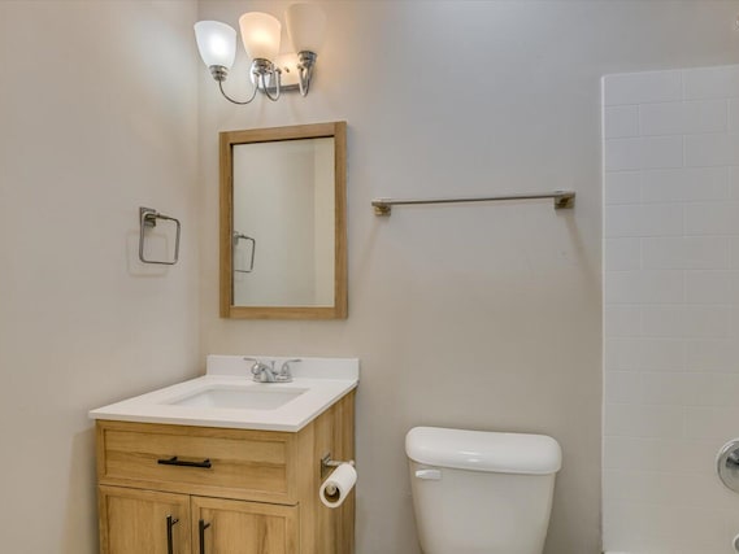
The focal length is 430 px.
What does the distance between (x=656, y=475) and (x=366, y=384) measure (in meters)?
0.96

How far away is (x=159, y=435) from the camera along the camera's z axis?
3.83ft

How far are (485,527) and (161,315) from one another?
125cm

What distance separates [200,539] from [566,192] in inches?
57.1

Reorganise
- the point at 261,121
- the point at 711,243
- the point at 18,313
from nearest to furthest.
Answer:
1. the point at 18,313
2. the point at 711,243
3. the point at 261,121

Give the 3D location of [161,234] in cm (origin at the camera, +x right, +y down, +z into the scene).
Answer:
(-73, -15, 152)

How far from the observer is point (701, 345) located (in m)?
1.33

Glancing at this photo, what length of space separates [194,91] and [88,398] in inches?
46.7

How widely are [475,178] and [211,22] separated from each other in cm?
104

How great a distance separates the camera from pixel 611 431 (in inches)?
54.4

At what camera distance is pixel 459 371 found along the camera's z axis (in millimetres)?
1491

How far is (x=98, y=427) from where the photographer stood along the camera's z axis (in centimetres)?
120

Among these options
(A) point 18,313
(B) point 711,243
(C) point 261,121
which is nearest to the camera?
(A) point 18,313

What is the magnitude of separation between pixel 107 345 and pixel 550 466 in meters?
1.35

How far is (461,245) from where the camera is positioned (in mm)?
1493

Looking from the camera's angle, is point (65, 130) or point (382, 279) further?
point (382, 279)

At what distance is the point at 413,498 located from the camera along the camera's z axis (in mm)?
1369

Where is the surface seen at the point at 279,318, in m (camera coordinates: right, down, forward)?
(-0.34, 0.16, 1.62)

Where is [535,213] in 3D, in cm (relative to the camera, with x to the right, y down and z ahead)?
(56, -21, 144)

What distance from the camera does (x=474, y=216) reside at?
4.87ft

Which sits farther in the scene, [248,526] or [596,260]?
[596,260]

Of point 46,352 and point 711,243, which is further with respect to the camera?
point 711,243

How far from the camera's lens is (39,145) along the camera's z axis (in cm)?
109
